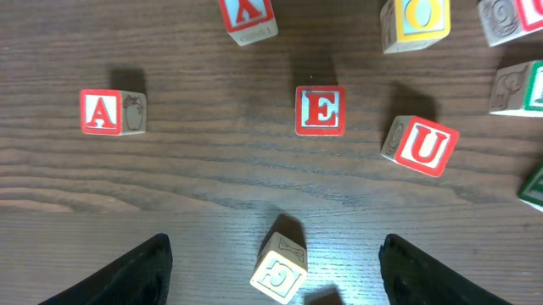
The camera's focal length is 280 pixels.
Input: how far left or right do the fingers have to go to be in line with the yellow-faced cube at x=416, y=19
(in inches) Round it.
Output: 3 inches right.
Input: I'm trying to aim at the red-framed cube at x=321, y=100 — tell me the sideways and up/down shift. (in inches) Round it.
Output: 1 inch right, 1 inch up.
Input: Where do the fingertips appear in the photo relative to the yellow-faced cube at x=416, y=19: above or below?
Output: In the photo, the fingertips are below the yellow-faced cube at x=416, y=19.
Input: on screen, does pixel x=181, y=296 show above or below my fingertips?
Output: Pixel x=181, y=296 appears below the fingertips in the shot.
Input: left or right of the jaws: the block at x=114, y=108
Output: Left.
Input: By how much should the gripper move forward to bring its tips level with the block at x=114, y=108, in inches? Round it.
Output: About 4 inches.
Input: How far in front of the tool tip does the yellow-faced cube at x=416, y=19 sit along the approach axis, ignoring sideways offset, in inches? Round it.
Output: About 4 inches.
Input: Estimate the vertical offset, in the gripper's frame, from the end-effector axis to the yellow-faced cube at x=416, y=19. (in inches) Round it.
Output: You'd move 3 inches up.
